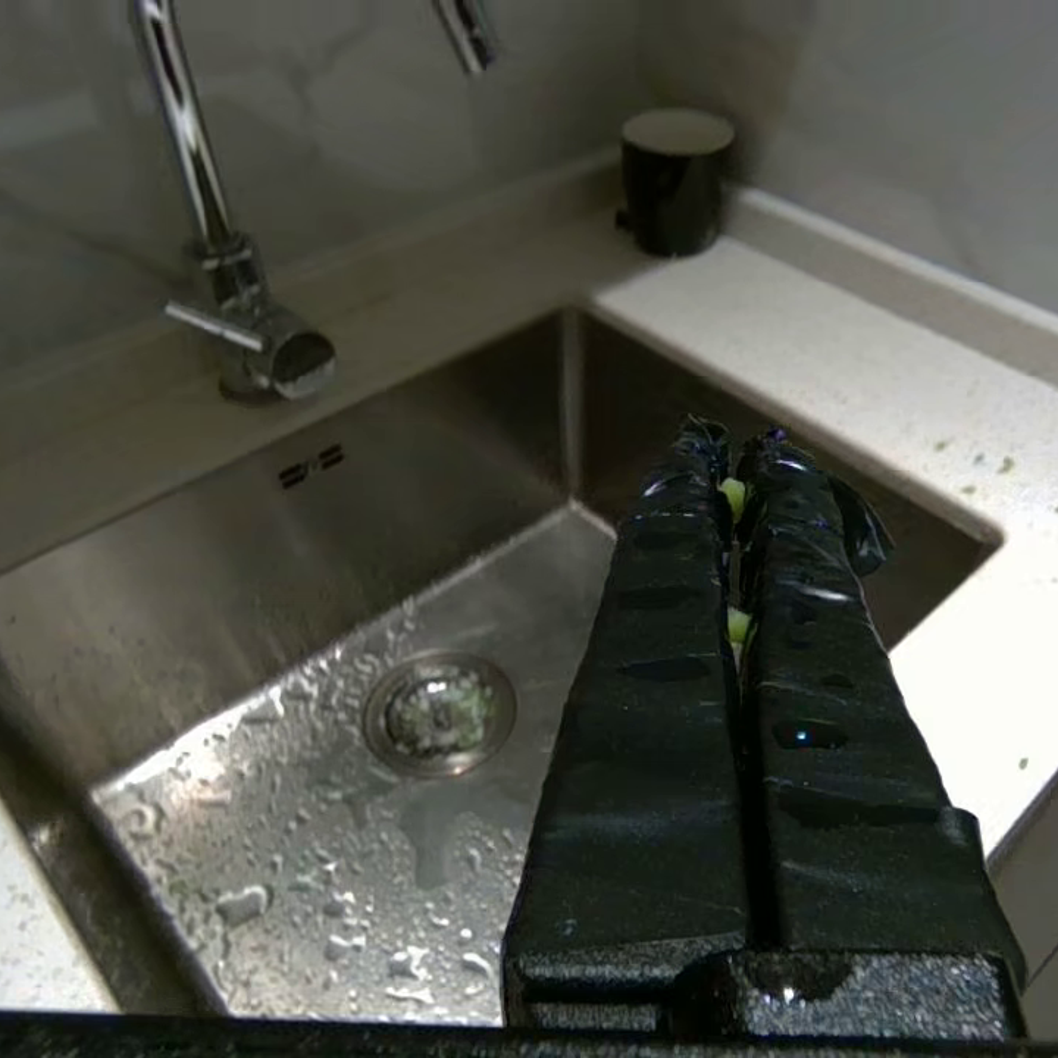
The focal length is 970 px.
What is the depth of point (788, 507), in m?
0.114
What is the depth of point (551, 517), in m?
0.875
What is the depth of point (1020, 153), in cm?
64.1
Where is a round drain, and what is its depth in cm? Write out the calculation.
Position in the image: (441, 703)
Opposite edges: (363, 714), (515, 714)
Size in the image = 515 − 363 = 152 px
Real size ≈ 11.4 cm
Distance = focal length × real size ÷ size in the image = 970 × 11.4 ÷ 152 = 72.8 cm
